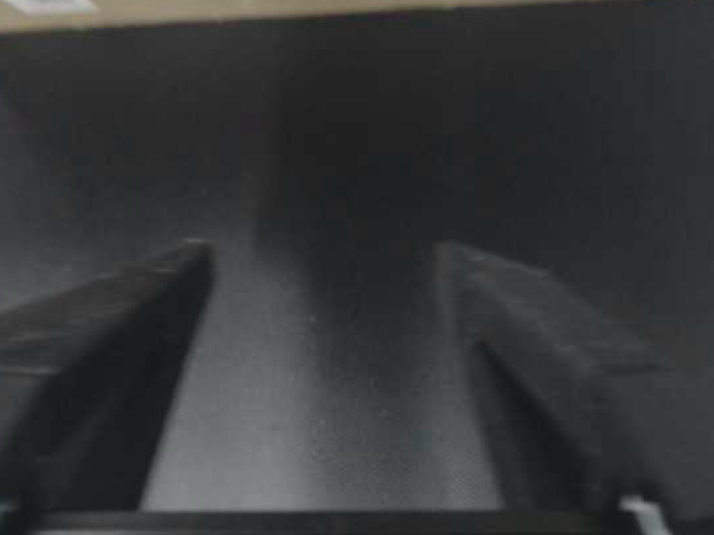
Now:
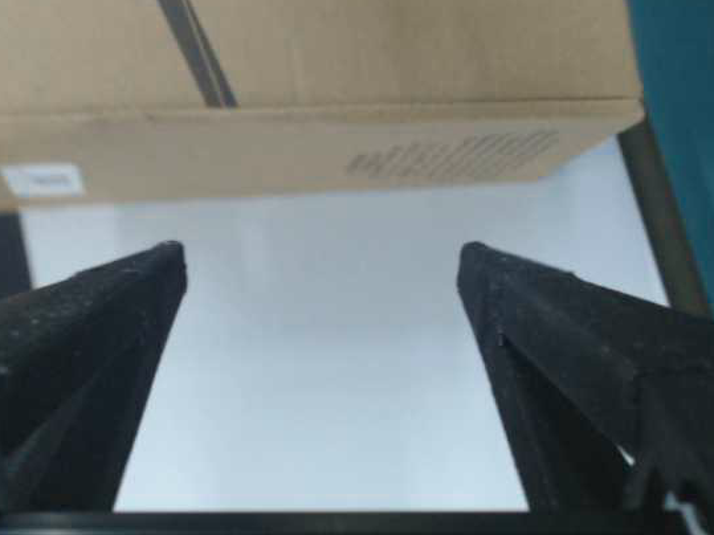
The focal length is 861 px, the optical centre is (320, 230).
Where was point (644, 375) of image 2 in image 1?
on the gripper
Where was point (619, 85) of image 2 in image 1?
out of view
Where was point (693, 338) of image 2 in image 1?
on the gripper
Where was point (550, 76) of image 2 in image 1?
out of view
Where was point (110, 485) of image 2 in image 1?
on the gripper
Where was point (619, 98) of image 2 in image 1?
out of view
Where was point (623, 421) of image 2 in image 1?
on the gripper
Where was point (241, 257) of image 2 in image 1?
out of view
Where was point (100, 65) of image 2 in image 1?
out of view
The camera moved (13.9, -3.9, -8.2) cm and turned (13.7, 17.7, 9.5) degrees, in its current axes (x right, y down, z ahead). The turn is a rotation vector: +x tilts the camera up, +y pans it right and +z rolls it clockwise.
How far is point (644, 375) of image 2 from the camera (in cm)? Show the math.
Match in image 1: it moves with the camera, so can't triangulate
Depth by eye ~ 8.8 cm
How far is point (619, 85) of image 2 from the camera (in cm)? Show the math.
Match in image 1: out of view, so can't triangulate
Depth by eye ~ 25.9 cm
